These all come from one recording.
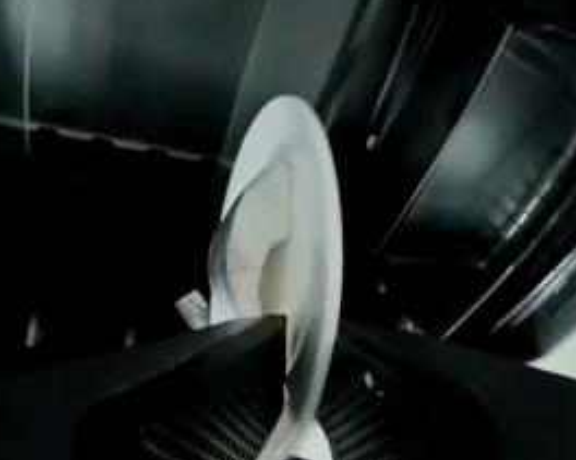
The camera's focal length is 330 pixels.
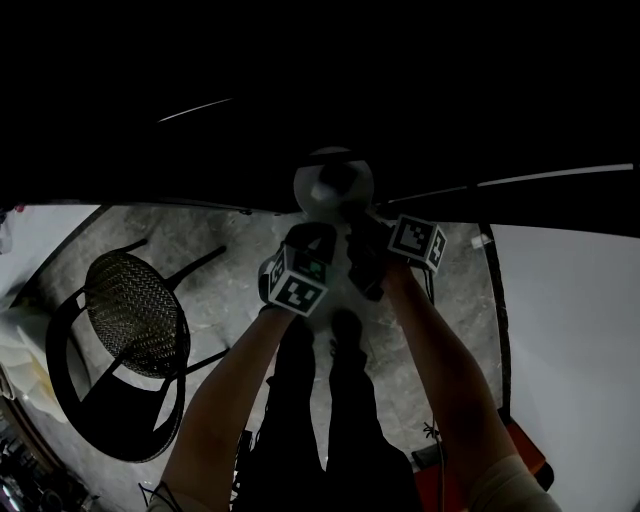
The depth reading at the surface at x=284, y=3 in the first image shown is 11.0in.
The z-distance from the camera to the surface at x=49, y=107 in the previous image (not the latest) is 12.0in.
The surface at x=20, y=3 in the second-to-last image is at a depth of 8.8in.
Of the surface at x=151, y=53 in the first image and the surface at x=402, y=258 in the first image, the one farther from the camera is the surface at x=402, y=258 in the first image.
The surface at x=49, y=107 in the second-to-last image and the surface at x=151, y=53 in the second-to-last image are 5.4in apart.
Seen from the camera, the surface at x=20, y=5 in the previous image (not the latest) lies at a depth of 8.8in.
